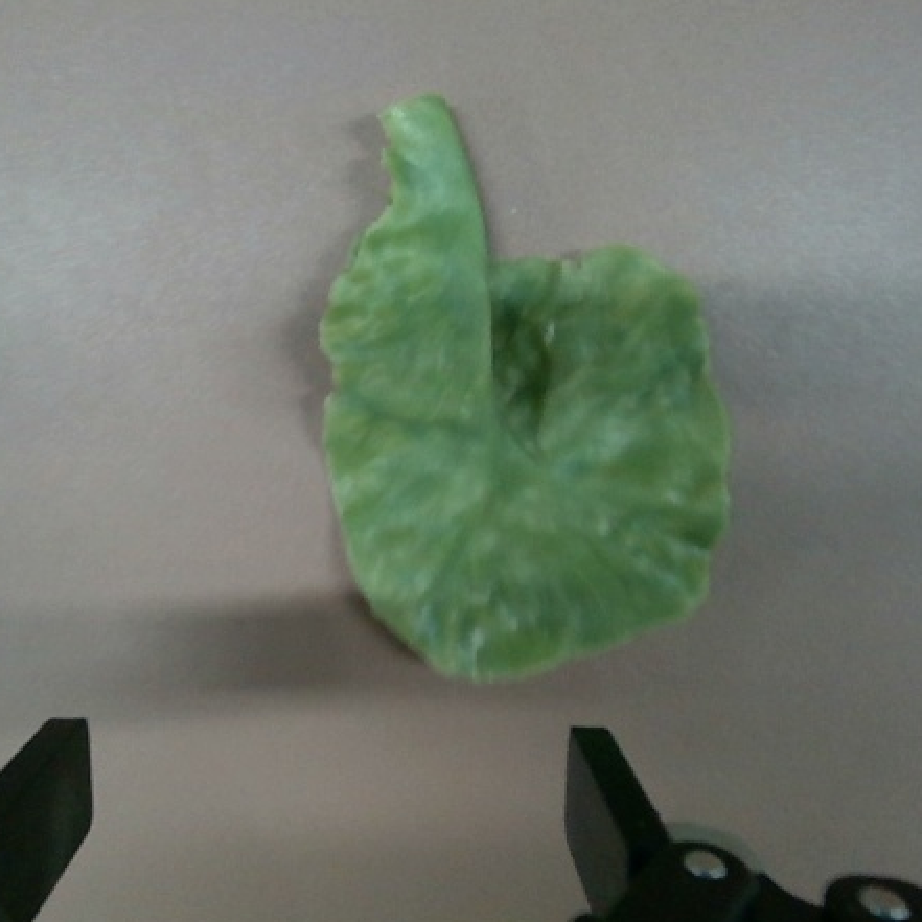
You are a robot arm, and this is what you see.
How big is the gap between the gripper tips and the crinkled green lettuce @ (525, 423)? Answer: The gap is 0.100 m.
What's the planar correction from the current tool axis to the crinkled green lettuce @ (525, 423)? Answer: The gripper should go 0.049 m right and 0.067 m up.
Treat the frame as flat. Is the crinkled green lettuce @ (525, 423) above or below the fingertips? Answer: The crinkled green lettuce @ (525, 423) appears above the fingertips in the frame.
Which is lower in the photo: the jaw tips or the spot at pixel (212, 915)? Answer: In the photo, the spot at pixel (212, 915) appears lower than the jaw tips.
